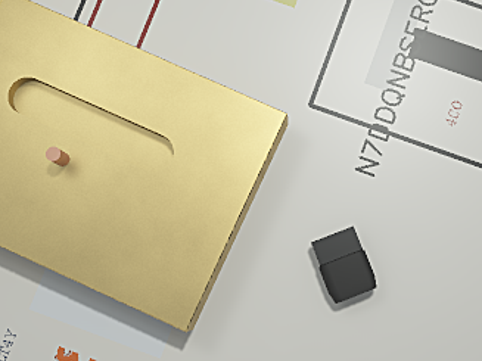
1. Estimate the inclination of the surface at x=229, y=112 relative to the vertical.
90 degrees
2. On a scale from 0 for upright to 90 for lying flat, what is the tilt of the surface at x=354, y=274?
90 degrees
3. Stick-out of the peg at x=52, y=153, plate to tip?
13 mm
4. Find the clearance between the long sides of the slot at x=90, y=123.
19 mm
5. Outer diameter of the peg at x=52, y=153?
7 mm
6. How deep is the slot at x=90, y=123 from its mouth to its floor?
7 mm
